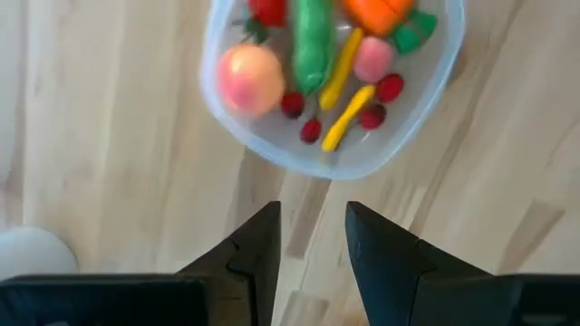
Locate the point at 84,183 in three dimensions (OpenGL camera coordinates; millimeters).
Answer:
(-225, -19, -315)

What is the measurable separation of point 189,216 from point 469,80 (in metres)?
0.296

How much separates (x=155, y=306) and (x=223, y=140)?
0.255 metres

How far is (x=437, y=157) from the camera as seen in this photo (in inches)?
10.52

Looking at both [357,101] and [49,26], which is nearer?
[357,101]

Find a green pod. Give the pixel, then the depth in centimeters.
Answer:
[312, 47], 21.2 centimeters

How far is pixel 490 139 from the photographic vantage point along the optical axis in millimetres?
261

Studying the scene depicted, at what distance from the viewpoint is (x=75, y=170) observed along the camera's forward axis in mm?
311

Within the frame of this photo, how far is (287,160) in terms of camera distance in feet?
0.893

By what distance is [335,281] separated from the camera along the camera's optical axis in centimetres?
32.4

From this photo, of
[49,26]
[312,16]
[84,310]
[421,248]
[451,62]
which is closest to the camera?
[84,310]

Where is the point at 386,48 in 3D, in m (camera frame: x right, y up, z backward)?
(0.070, 0.087, -0.216)

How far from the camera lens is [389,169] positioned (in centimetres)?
27.4

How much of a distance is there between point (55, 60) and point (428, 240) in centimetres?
40.4

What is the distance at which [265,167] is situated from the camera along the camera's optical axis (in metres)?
0.286

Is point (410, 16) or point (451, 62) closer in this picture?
point (410, 16)

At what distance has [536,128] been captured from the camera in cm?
25.4

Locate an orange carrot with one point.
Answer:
(381, 14)

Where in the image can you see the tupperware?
[331,81]

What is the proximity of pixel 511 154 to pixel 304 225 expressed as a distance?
203 mm
